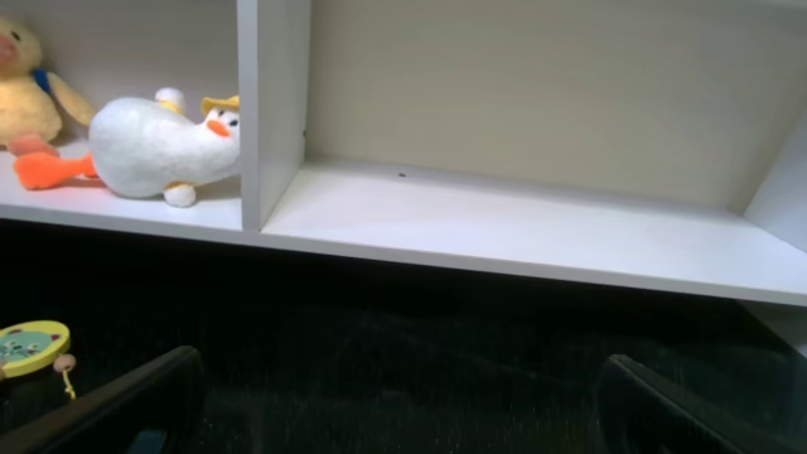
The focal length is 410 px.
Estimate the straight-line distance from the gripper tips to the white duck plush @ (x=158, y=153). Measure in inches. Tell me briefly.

10.9 inches away.

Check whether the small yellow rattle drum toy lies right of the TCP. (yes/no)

no

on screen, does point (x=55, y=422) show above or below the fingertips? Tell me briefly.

In the frame, point (x=55, y=422) is below the fingertips.

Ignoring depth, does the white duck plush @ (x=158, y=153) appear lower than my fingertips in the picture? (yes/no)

No.

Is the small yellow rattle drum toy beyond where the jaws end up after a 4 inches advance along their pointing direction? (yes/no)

yes

